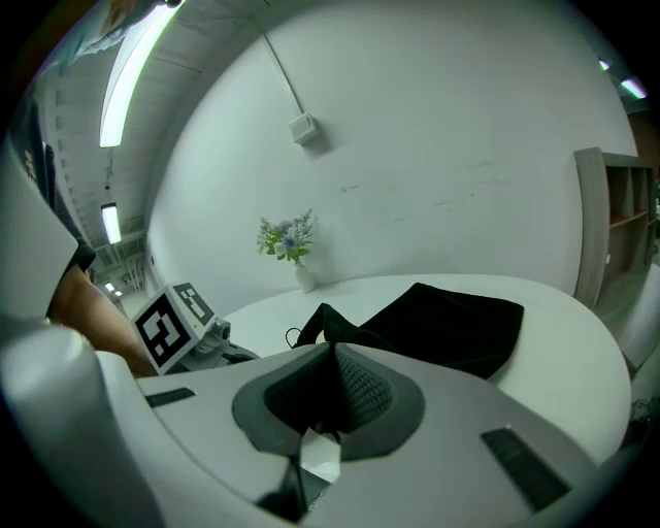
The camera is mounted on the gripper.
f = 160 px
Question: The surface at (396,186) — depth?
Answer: about 43.8cm

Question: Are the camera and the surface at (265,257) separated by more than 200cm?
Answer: nope

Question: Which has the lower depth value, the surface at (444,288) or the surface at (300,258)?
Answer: the surface at (444,288)

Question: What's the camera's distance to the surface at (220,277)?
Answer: about 98.5cm

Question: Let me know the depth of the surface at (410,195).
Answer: about 43.1cm

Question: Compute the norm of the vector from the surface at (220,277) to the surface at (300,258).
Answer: about 75.4cm

